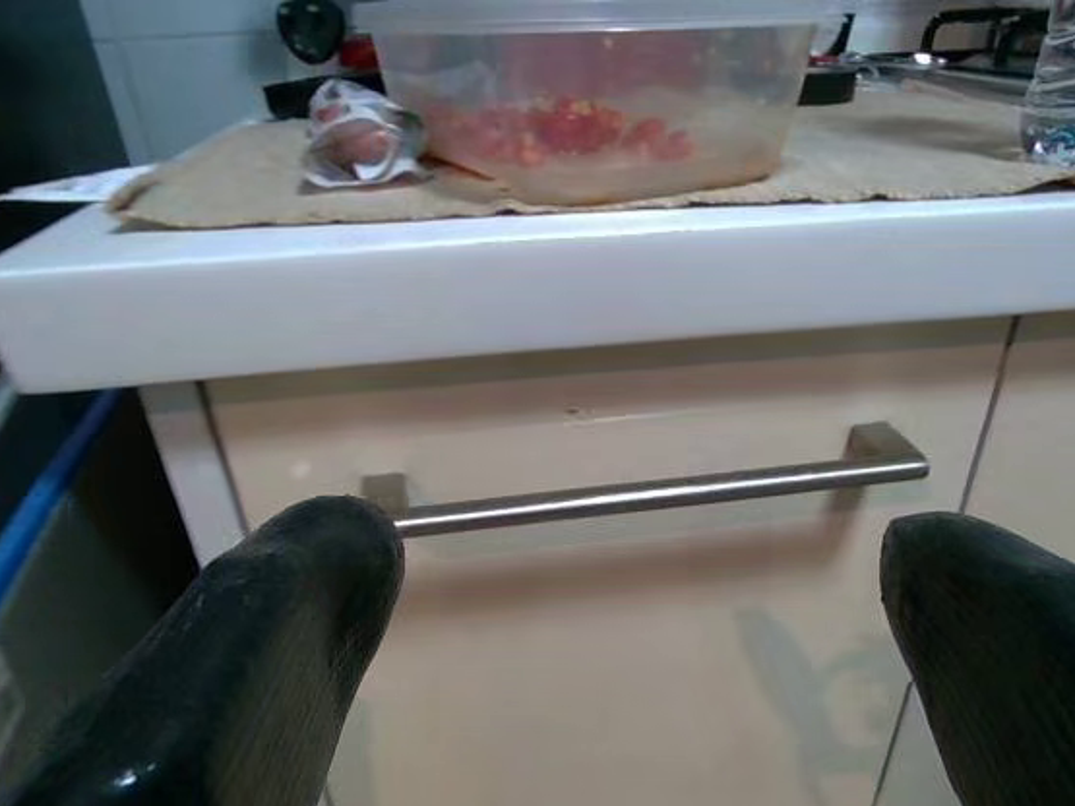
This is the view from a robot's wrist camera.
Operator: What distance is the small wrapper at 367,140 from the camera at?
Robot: Approximately 27.0 cm
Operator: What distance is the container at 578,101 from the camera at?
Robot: Approximately 22.6 cm
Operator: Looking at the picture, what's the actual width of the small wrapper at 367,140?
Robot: Approximately 3.9 cm
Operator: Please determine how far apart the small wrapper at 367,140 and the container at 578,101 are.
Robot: Approximately 8.5 cm
